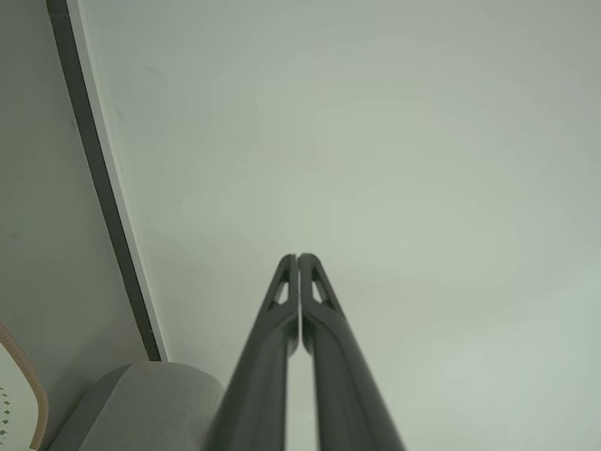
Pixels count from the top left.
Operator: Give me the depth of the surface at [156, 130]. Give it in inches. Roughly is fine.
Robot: 26 in.
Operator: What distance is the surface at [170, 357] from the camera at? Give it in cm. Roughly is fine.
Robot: 97 cm.
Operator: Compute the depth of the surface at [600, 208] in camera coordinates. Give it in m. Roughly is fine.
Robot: 0.71 m.
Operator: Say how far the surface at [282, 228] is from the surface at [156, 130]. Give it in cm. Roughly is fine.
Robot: 36 cm.
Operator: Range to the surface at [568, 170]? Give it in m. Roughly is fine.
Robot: 0.68 m.
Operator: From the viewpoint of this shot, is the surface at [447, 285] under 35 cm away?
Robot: No.
